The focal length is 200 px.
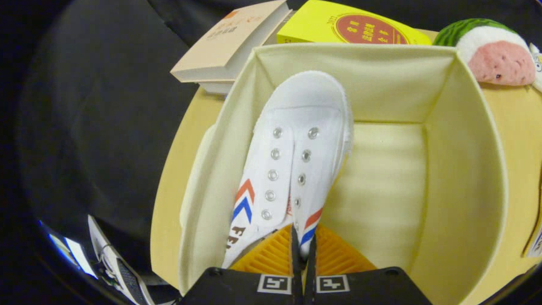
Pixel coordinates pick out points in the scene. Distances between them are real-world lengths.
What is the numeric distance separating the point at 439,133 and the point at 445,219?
0.337ft

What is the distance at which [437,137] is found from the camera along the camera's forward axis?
14.7 centimetres

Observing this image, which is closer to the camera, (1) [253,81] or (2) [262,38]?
(1) [253,81]

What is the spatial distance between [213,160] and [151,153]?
697 millimetres

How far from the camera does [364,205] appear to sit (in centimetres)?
18.5

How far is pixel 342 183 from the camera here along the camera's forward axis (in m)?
0.21

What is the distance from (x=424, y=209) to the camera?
0.15 metres

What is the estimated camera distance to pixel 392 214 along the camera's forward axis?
0.549 feet

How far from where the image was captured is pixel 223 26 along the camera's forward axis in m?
0.31

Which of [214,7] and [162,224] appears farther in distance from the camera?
[214,7]

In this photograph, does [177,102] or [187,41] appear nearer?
[187,41]

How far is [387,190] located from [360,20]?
1.024 ft

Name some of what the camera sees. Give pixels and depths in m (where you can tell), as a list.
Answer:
- yellow book (351, 27): 0.224 m
- white canvas shoe (297, 153)
- wooden table (176, 171): 0.345 m
- beige book (230, 41): 0.257 m
- watermelon plush (489, 54)
- open cream storage box (459, 160): 0.099 m

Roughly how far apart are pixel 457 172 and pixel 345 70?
140mm

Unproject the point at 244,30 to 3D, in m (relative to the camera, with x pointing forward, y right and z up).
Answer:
(0.262, -0.056, 0.229)

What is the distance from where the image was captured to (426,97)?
0.457 ft

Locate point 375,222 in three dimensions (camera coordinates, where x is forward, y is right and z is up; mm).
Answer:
(171, 105, -87)

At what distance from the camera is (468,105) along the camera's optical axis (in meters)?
0.08
